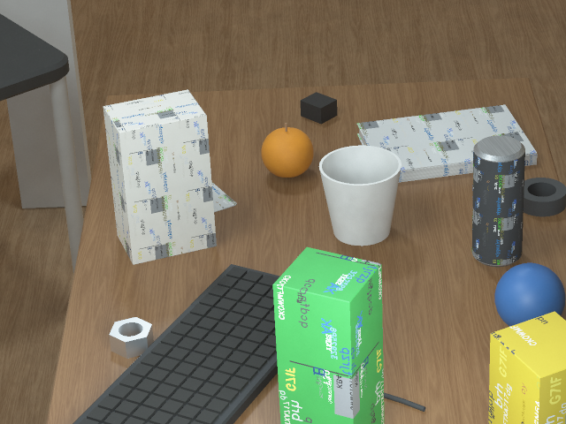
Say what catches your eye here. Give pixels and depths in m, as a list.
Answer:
- nut (131, 337): 1.679 m

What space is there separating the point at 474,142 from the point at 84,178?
51.11 inches

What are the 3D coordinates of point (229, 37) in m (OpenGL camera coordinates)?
(-0.120, 0.393, -3.817)

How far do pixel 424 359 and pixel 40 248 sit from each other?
152.6 cm

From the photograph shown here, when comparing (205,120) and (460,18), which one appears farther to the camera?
(460,18)

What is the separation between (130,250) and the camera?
182.9 centimetres

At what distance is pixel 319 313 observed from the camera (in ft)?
4.678

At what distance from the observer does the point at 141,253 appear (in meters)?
1.830

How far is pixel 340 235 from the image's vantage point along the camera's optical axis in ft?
6.069

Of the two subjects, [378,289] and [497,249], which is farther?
[497,249]

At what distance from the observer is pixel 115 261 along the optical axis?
1.842 metres

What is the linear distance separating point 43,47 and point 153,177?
3.240 ft

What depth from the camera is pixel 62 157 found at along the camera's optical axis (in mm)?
2751

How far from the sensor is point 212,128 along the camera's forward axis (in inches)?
82.62

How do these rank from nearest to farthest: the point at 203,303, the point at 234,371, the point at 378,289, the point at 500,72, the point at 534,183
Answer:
1. the point at 378,289
2. the point at 234,371
3. the point at 203,303
4. the point at 534,183
5. the point at 500,72

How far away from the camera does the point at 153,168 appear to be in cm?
178.4

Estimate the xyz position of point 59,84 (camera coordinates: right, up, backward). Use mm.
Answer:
(-353, 202, -2683)

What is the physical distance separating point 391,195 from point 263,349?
26.2cm
